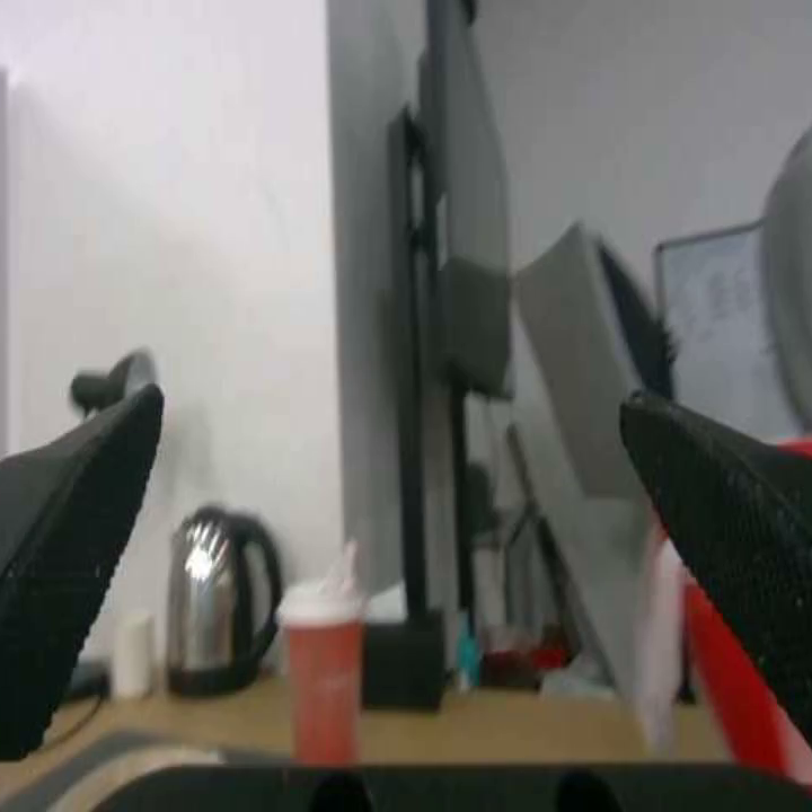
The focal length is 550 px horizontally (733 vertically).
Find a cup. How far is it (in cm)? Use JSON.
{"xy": [319, 618], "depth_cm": 52.0}
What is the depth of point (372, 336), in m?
1.14
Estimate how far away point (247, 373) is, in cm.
105.9
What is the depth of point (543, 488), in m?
3.06
